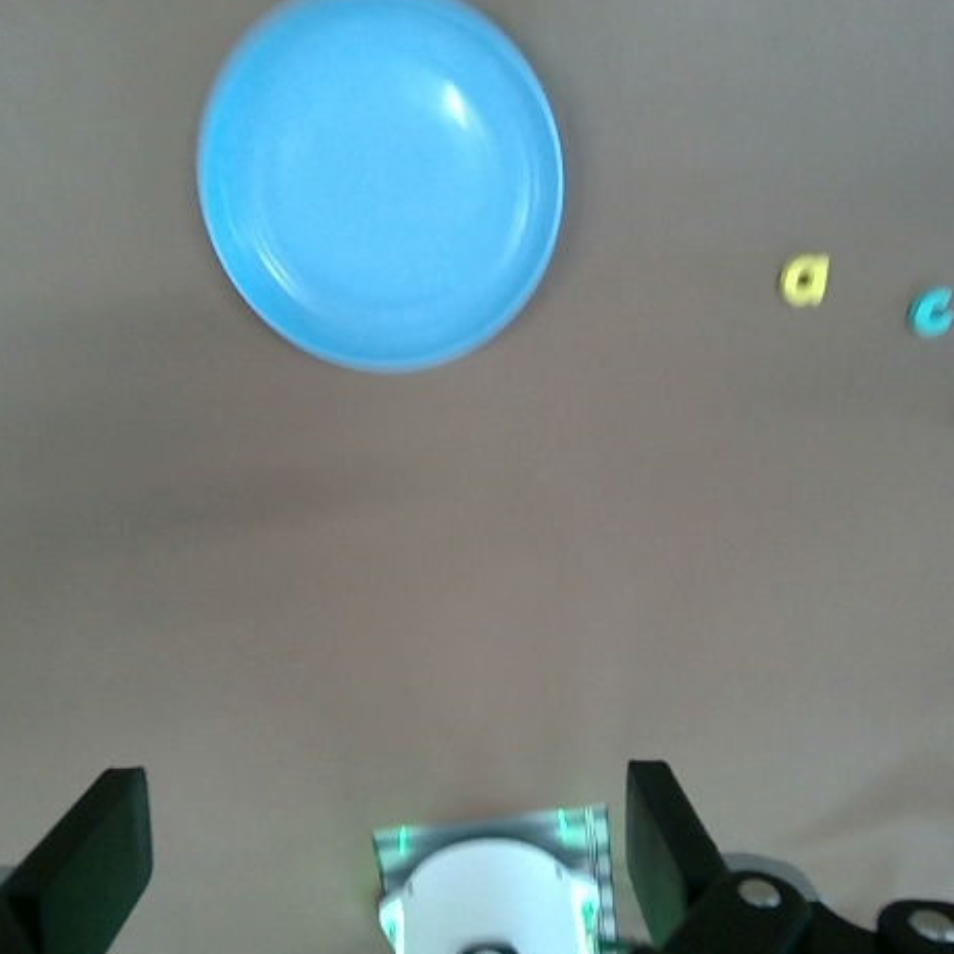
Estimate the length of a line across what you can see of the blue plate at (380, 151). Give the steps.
Actual size ≈ 19.6 cm
Edges: (198, 174), (561, 174)
Apparent size = 561 − 198 = 363 px
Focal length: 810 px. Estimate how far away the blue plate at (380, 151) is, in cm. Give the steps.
Depth = focal length × actual size / apparent size = 810 × 19.6 / 363 = 43.7 cm
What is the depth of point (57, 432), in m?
0.52
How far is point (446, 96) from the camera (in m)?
0.44
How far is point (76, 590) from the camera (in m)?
0.56
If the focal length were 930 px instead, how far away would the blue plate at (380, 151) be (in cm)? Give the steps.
Depth = focal length × actual size / apparent size = 930 × 19.6 / 363 = 50.2 cm
